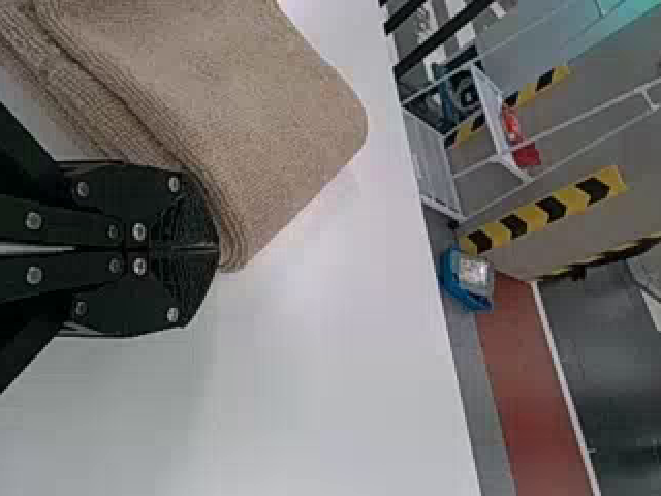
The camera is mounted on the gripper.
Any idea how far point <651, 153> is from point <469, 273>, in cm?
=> 87.9cm
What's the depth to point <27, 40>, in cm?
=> 19.7cm
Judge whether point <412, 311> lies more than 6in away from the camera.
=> yes
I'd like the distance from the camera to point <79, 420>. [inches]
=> 6.9in
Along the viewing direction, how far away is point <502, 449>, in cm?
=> 198.3cm
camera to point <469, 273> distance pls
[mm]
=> 2021mm
